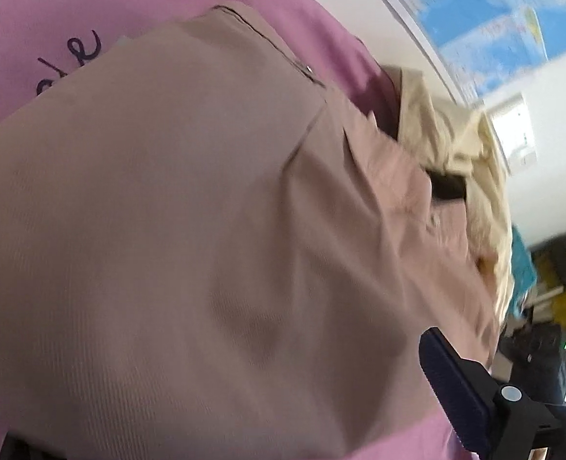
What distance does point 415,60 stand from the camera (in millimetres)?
353

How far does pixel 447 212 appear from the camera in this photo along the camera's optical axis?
327mm

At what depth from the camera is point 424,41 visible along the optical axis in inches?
12.79

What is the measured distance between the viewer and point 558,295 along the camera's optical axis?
2.619 ft

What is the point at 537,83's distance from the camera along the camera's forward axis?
0.347 metres

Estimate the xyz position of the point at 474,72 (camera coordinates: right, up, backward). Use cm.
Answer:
(29.3, 25.7, -35.6)

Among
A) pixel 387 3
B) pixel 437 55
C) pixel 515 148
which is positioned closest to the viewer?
pixel 387 3

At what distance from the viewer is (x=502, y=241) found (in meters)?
0.352

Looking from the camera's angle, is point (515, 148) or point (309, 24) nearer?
point (309, 24)

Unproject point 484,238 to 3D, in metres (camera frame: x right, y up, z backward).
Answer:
(0.289, -0.007, -0.361)

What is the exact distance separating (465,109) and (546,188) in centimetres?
56.3

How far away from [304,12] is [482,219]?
35.8 cm

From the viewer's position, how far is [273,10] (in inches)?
10.84

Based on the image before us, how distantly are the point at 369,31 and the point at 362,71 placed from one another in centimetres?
5.9

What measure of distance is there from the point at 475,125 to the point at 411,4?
0.199m

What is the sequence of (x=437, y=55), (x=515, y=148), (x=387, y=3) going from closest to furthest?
(x=387, y=3) < (x=437, y=55) < (x=515, y=148)

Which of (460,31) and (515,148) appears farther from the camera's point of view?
(515,148)

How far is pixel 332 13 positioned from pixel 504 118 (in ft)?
1.253

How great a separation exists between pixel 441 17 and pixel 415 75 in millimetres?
100

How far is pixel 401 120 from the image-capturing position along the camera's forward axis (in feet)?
1.128

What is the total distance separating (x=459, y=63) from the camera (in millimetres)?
346

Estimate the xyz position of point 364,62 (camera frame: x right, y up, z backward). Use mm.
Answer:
(103, 224, -343)
